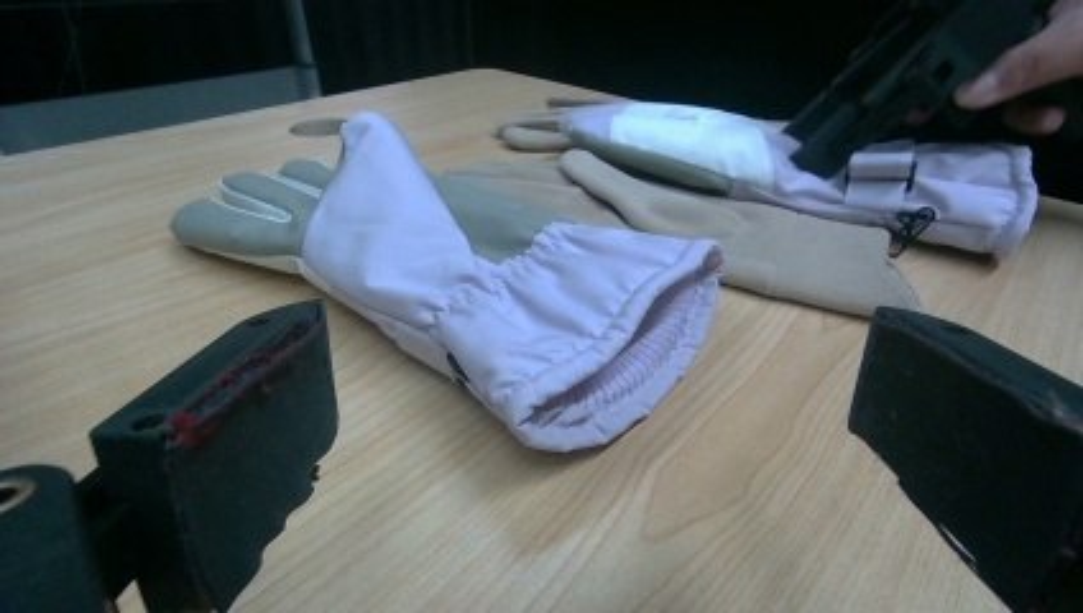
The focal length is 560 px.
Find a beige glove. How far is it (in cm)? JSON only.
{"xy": [803, 259], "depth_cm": 26.6}
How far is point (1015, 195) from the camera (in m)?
0.26
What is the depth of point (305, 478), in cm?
8.0
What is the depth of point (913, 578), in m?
0.14
